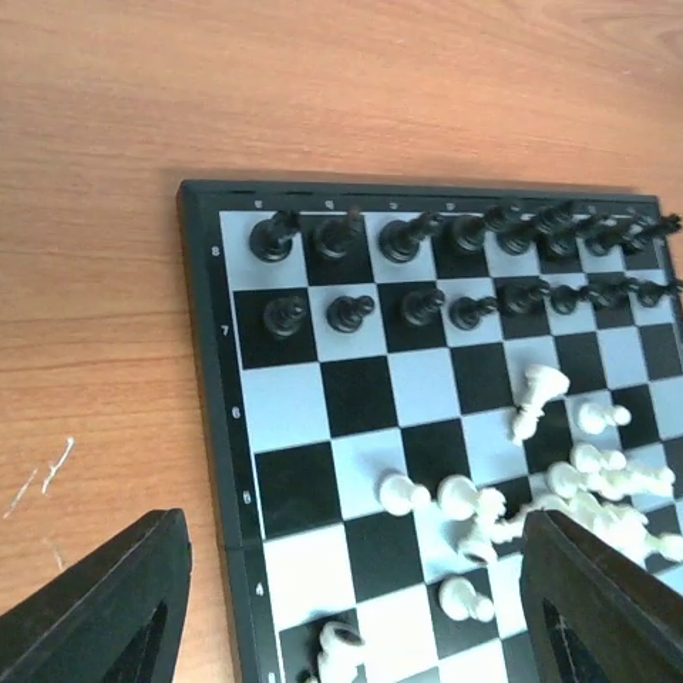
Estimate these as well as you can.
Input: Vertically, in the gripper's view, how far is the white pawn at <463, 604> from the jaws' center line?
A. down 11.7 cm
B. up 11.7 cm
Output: A. down 11.7 cm
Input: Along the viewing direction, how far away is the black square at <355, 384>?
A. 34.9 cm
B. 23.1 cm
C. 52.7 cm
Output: B. 23.1 cm
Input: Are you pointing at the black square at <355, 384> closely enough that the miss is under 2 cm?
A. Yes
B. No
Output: B. No
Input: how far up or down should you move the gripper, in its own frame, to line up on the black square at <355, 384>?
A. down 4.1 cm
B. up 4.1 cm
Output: A. down 4.1 cm
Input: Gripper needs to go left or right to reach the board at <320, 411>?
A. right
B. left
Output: B. left
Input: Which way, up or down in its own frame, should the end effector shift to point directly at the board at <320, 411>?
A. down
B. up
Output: A. down
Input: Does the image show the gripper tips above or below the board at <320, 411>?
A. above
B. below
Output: B. below
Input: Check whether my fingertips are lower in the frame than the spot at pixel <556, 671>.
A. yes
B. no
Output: B. no
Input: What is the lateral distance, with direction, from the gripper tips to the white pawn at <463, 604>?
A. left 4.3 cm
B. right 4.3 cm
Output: B. right 4.3 cm
